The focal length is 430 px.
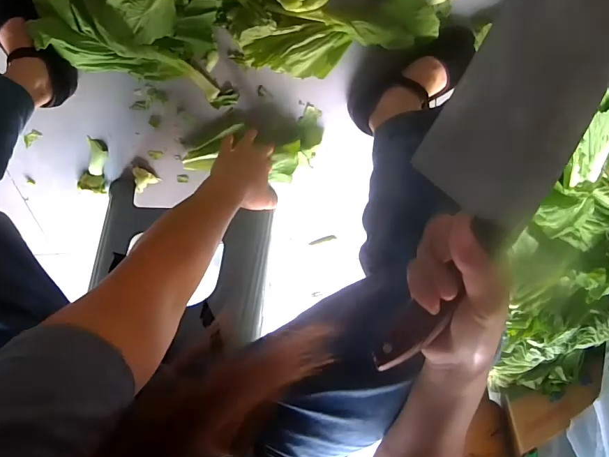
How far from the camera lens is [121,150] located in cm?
65.5

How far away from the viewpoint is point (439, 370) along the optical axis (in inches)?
11.78

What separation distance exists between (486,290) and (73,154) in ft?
2.212

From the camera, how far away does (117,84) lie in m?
0.590

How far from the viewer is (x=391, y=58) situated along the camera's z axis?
1.854 feet

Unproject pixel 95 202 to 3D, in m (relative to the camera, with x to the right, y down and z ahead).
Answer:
(-0.376, -0.044, 0.708)

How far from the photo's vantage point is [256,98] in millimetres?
627

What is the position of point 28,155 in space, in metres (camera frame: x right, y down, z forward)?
(-0.500, -0.129, 0.657)

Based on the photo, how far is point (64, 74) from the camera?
0.522m

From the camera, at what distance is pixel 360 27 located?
1.745 feet

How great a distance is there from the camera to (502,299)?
25.6cm

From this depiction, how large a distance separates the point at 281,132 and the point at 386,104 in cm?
19.0

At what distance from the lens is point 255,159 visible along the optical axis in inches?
21.98

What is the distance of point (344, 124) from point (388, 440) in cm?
47.9

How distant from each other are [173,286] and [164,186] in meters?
0.405

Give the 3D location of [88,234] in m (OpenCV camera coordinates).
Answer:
(-0.419, 0.019, 0.763)
